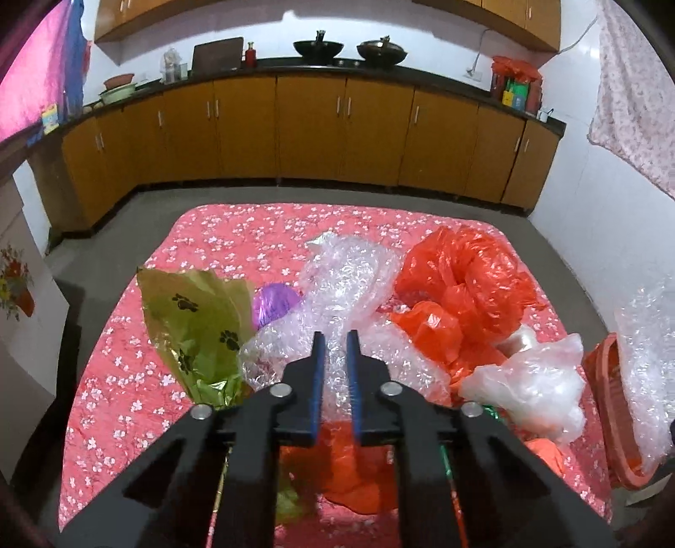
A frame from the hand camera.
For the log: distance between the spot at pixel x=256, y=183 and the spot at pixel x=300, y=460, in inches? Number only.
66.4
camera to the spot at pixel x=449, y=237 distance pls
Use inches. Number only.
7.6
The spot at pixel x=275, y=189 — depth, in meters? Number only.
1.514
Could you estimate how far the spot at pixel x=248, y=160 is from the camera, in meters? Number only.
1.404
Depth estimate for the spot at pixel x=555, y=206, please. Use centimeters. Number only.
130.3
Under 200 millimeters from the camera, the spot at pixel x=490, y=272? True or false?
true
